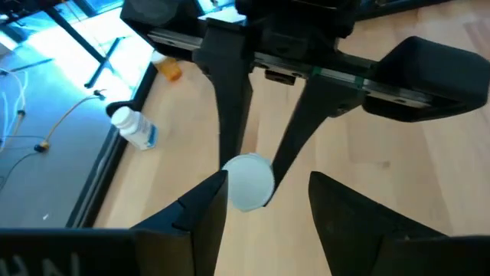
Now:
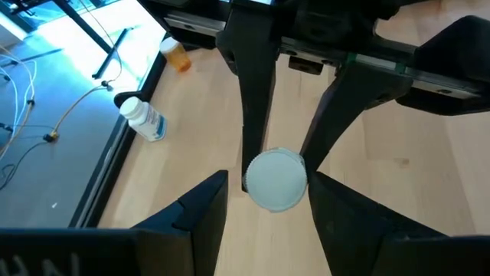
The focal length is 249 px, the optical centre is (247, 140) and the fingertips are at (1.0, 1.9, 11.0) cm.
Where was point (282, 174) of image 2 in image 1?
[251, 177]
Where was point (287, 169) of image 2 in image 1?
[255, 173]
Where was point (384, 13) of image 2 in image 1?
[341, 33]
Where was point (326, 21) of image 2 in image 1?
[288, 40]
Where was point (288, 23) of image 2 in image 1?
[257, 41]
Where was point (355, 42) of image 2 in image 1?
[319, 58]
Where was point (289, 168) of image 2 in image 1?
[257, 171]
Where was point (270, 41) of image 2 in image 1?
[242, 56]
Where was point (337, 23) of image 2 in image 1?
[298, 42]
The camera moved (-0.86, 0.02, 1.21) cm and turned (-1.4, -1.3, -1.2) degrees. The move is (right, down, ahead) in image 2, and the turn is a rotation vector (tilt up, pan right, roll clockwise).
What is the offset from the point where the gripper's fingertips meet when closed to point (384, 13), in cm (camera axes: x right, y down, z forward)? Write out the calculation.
Match in image 1: (341, 33)
Lens distortion: small
With the camera's turn undone = (341, 33) rotated by (1.4, 1.3, 1.2) degrees = (351, 27)
Parallax in x = 351 − 384 = -33 px
Pixels from centre = 351 − 247 = 104 px
Depth = (focal length × move right − pixels from centre × move ahead) ÷ parallax = (249 × (-0.86) − 104 × 1.21) ÷ (-33) = (-214.14 − 125.84) ÷ (-33) = -339.98 ÷ (-33) = 10.3 cm
Right of the camera = (x − centre x) × depth ÷ focal length = (384 − 247) × 10.3 ÷ 249 = 5.7 cm
Down from the camera = (y − centre y) × depth ÷ focal length = (13 − 140) × 10.3 ÷ 249 = -5.3 cm
From the fingertips = (right, down, depth) − fingertips = (5.7, -5.3, 10.3) − (1.0, 1.9, 11.0) = (4.7, -7.2, -0.7) cm
Between the fingers? no
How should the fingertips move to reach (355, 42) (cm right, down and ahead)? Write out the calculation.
Match in image 1: (319, 58)
Lens distortion: small
With the camera's turn undone = (319, 58) rotated by (1.4, 1.3, 1.2) degrees = (328, 52)
Parallax in x = 328 − 355 = -27 px
Pixels from centre = 328 − 247 = 81 px
Depth = (focal length × move right − pixels from centre × move ahead) ÷ parallax = (249 × (-0.86) − 81 × 1.21) ÷ (-27) = (-214.14 − 98.01) ÷ (-27) = -312.15 ÷ (-27) = 11.6 cm
Right of the camera = (x − centre x) × depth ÷ focal length = (355 − 247) × 11.6 ÷ 249 = 5.0 cm
Down from the camera = (y − centre y) × depth ÷ focal length = (42 − 140) × 11.6 ÷ 249 = -4.6 cm
From the fingertips = (right, down, depth) − fingertips = (5.0, -4.6, 11.6) − (1.0, 1.9, 11.0) = (4.0, -6.5, 0.6) cm
Between the fingers? no
